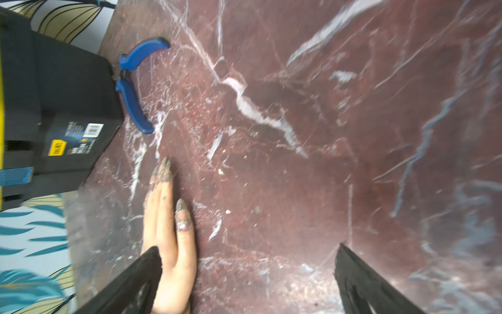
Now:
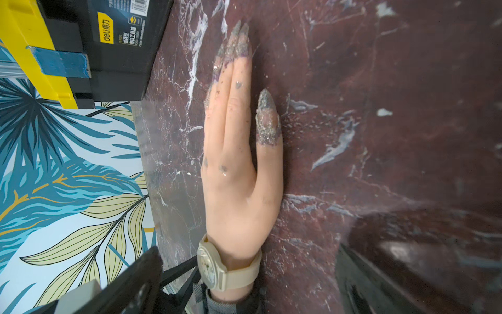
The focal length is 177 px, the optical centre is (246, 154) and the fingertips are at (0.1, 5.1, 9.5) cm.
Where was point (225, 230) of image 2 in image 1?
[159, 295]
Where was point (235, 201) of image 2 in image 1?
[166, 272]
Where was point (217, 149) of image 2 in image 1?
[153, 238]
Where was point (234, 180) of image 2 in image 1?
[165, 258]
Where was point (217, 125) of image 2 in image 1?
[152, 222]
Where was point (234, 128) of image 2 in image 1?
[163, 223]
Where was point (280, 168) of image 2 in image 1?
[193, 243]
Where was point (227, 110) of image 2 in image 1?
[158, 212]
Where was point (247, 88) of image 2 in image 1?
[170, 199]
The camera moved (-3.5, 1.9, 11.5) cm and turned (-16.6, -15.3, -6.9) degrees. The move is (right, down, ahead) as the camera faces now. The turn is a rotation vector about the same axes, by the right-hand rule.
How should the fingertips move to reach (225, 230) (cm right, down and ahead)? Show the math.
Same point in image 1: (159, 295)
Lens distortion: small, but non-square pixels can throw off triangulation
Depth ≈ 13.6 cm
Right of the camera ≈ -1.7 cm
Down from the camera ≈ 5.5 cm
Offset = (right, down, depth) - fingertips = (-1.7, 5.5, 13.6) - (0.1, 5.1, 9.5) = (-1.8, 0.4, 4.1) cm
Would the fingertips close on that exact spot? no
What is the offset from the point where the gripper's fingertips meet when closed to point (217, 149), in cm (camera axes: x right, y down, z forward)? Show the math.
Same point in image 1: (153, 238)
Lens distortion: small, but non-square pixels can throw off triangulation
Depth ≈ 13.3 cm
Right of the camera = (x - centre x) · depth / focal length = (217 - 246) · 13.3 / 177 = -2.2 cm
Down from the camera = (y - centre y) · depth / focal length = (149 - 154) · 13.3 / 177 = -0.4 cm
Offset = (right, down, depth) - fingertips = (-2.2, -0.4, 13.3) - (0.1, 5.1, 9.5) = (-2.3, -5.5, 3.8) cm
Would the fingertips close on that exact spot? no
